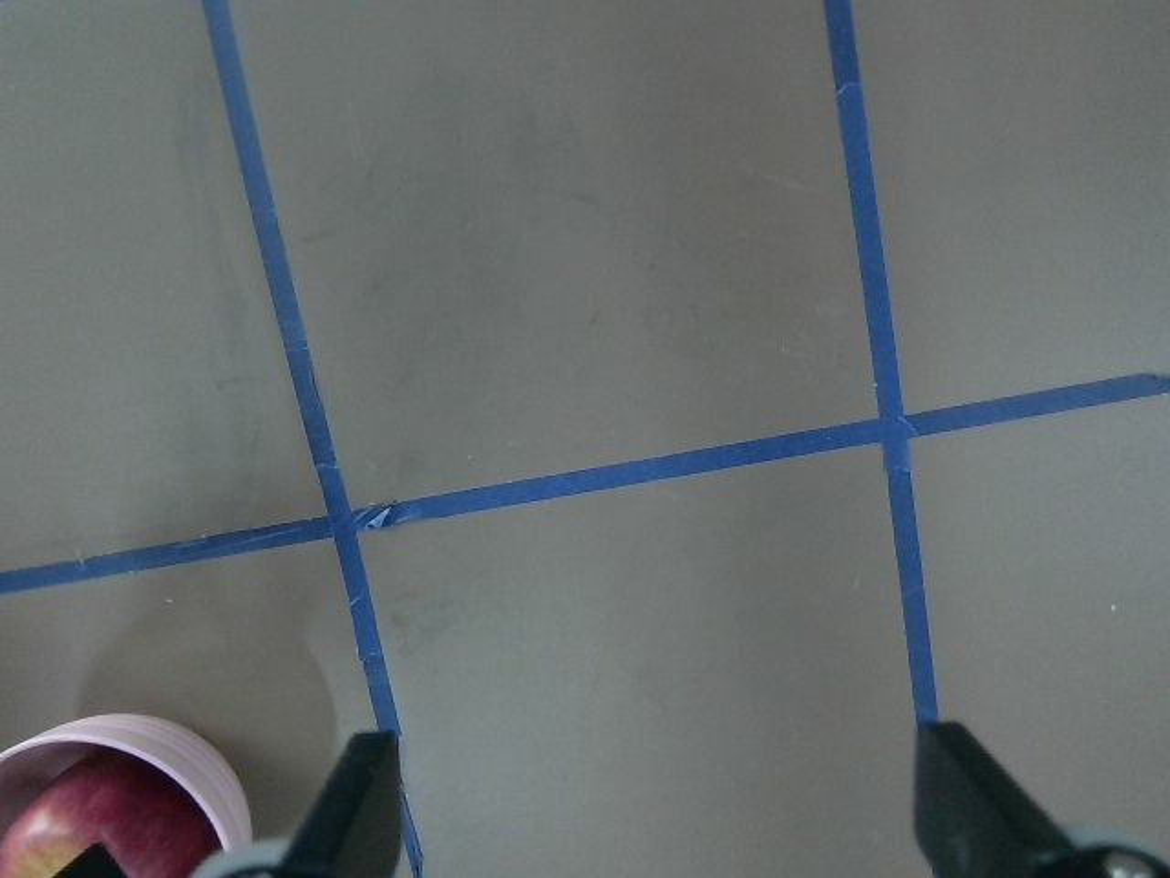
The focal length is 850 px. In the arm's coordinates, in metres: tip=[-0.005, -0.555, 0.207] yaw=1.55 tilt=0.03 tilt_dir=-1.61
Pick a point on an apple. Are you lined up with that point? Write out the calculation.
Apple: at (112, 800)
Going straight down, the gripper lands at: (636, 528)
Gap right in the picture ≈ -0.207 m
Gap up in the picture ≈ -0.096 m
Picture right, in the arm's axes = (cos(yaw), sin(yaw)) = (cos(1.55), sin(1.55)) = (0.021, 1.000)
Picture up, in the arm's axes = (-sin(yaw), cos(yaw)) = (-1.000, 0.021)
Move = gap right × picture right + gap up × picture up = -0.207 × (0.021, 1.000) + (-0.096) × (-1.000, 0.021) = (0.092, -0.209) m
New position = tip + move = (-0.005, -0.555) + (0.092, -0.209) = (0.087, -0.764) m
Length of the move = √(0.092² + (-0.209)²) = 0.228 m
Lined up (within 0.02 m)? 0.228 ≥ 0.02, so no
